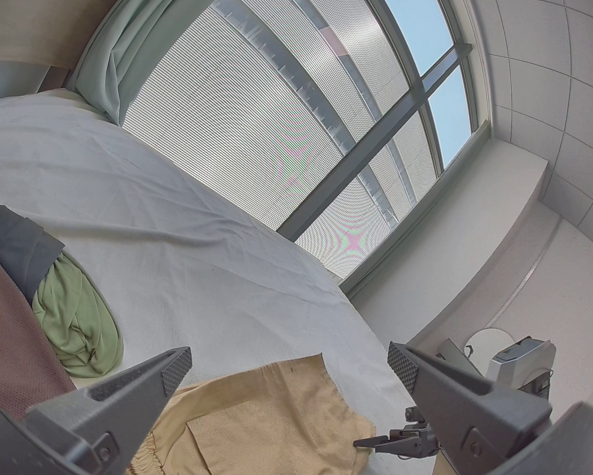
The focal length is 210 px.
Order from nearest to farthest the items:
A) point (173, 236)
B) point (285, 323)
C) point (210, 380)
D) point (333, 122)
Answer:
1. point (210, 380)
2. point (173, 236)
3. point (285, 323)
4. point (333, 122)

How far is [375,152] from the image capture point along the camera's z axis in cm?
146.7

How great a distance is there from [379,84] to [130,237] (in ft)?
5.82

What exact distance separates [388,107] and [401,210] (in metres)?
1.06

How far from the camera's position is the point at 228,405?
0.726 ft

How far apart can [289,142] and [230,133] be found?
381 millimetres

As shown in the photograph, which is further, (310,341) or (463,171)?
(463,171)

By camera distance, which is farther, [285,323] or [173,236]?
[285,323]

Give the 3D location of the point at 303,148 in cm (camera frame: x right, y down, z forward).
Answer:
(4.7, -59.2, 135.4)

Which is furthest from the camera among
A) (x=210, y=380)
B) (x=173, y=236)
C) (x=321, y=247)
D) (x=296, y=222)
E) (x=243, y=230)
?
(x=321, y=247)

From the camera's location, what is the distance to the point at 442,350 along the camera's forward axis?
1814 millimetres

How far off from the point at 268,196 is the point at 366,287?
1.44m

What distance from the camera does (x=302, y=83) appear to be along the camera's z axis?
1089mm

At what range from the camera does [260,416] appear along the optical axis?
245 mm

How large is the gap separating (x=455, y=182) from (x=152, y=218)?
104.76 inches

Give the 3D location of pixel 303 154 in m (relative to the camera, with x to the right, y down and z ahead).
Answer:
(0.053, -0.563, 1.382)

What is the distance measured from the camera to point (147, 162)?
66.1cm

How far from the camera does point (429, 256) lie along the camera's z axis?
6.306ft

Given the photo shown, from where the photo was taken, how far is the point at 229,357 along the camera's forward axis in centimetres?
31.9

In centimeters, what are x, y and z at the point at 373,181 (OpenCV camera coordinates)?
(65.4, -47.3, 170.5)

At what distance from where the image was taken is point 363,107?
1373mm

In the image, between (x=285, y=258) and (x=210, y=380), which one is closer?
(x=210, y=380)

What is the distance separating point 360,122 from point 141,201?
152.9cm
